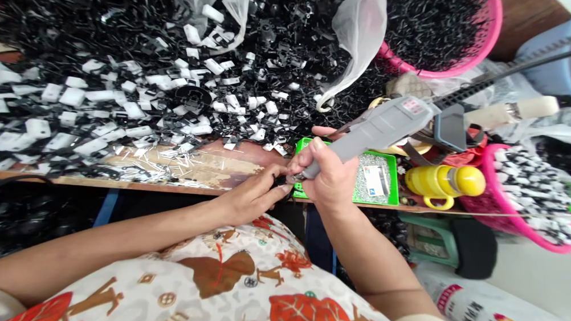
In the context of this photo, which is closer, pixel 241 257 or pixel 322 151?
pixel 322 151

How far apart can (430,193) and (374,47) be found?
43.3cm

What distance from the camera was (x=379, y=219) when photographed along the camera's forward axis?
0.890m

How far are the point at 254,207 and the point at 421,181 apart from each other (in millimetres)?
404

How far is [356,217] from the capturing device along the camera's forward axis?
0.766 feet

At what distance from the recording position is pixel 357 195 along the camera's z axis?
1.310 ft

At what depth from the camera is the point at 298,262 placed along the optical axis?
0.715 feet

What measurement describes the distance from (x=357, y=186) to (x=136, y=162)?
1.352 ft

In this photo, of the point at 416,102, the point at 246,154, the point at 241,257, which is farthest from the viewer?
the point at 246,154

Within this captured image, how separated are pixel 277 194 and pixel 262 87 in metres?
0.263

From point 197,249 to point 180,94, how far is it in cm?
27.7

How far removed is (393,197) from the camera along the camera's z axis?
1.348ft

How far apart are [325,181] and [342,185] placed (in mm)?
19

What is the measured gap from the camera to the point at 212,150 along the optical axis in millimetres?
328

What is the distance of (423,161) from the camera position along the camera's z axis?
13.49 inches

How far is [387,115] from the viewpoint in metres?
0.159

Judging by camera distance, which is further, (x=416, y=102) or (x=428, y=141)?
(x=428, y=141)

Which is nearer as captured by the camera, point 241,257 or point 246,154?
point 241,257

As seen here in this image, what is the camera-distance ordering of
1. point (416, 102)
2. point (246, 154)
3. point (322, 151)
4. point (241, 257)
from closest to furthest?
point (416, 102), point (322, 151), point (241, 257), point (246, 154)

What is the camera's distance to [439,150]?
0.413 meters

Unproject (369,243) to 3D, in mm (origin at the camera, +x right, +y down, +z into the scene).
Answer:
(108, 141, 243)

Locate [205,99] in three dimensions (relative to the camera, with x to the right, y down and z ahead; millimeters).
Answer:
(-131, -133, 284)

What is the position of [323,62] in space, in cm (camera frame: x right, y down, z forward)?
(8.3, -28.7, 36.6)
